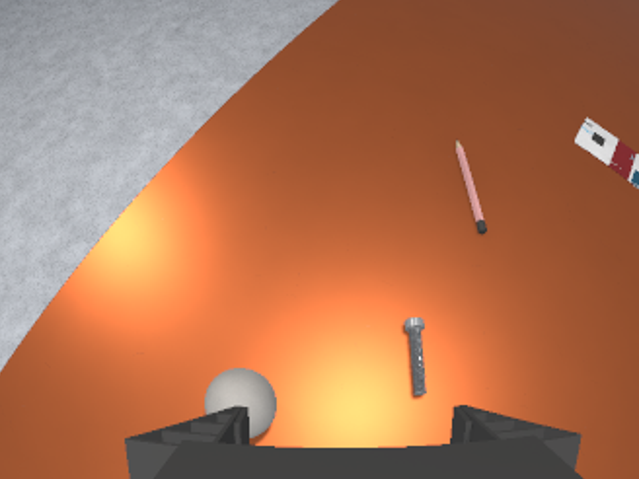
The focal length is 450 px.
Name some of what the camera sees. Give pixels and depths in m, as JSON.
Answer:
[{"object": "pencil", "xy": [470, 189], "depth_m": 0.333}, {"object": "card", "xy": [612, 152], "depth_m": 0.379}, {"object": "ball", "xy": [244, 394], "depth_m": 0.213}, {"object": "bolt", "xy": [417, 353], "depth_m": 0.259}]

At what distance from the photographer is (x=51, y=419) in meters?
0.231

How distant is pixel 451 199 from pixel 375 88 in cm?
13.8

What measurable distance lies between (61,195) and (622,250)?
4.097 feet

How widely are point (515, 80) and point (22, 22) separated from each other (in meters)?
2.202

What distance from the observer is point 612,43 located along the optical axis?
1.670 feet

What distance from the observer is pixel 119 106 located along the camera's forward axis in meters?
1.282

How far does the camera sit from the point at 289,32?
1.516 m

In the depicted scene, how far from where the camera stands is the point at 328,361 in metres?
0.264

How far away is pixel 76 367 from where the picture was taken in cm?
25.1

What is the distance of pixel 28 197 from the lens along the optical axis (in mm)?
1083

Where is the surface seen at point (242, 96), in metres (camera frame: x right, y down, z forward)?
(-0.070, -0.130, 0.387)

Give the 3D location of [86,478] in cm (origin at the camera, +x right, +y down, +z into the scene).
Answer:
(-14.0, 14.3, 21.5)

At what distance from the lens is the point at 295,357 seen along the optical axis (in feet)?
0.869
